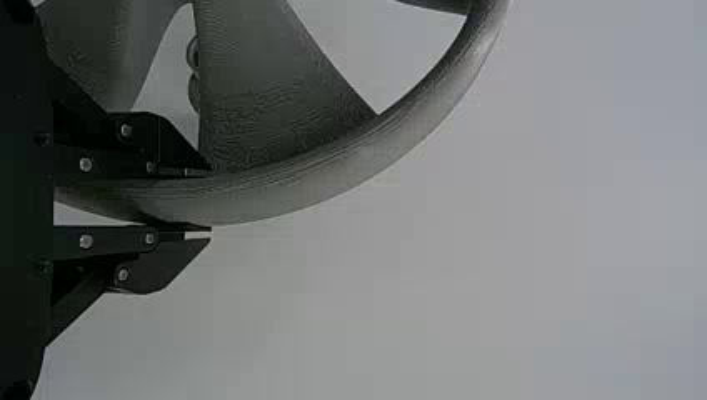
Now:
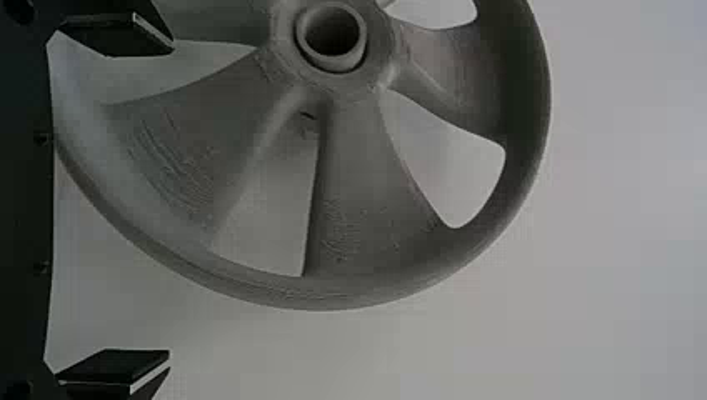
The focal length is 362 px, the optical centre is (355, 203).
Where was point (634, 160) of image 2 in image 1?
[551, 185]
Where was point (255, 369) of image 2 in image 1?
[160, 334]
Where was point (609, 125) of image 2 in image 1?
[529, 150]
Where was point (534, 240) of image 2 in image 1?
[436, 251]
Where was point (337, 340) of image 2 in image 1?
[235, 319]
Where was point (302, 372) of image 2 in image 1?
[199, 343]
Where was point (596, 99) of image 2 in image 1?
[519, 124]
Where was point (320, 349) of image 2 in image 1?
[219, 324]
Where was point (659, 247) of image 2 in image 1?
[567, 271]
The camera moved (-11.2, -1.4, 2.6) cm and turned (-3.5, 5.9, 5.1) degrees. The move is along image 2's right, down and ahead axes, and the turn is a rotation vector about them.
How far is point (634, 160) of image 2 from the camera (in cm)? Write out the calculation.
In image 1: (551, 185)
Lens distortion: small
Without the rotation = (551, 185) rotated by (3.5, -5.9, -5.1) degrees = (503, 149)
Shift in x = 503 - 634 = -131 px
Pixels from centre = 503 - 355 = 148 px
Depth = (focal length * move right - pixels from centre * move ahead) / shift = (362 * (-11.2) - 148 * 2.6) / (-131) = (-4054.4 - 384.8) / (-131) = -4439.2 / (-131) = 33.9 cm
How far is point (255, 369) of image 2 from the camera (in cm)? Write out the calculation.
In image 1: (160, 334)
Lens distortion: small
Without the rotation = (160, 334) rotated by (3.5, -5.9, -5.1) degrees = (126, 336)
Shift in x = 126 - 255 = -129 px
Pixels from centre = 126 - 355 = -229 px
Depth = (focal length * move right - pixels from centre * move ahead) / shift = (362 * (-11.2) - (-229) * 2.6) / (-129) = (-4054.4 - (-595.4)) / (-129) = -3459 / (-129) = 26.8 cm
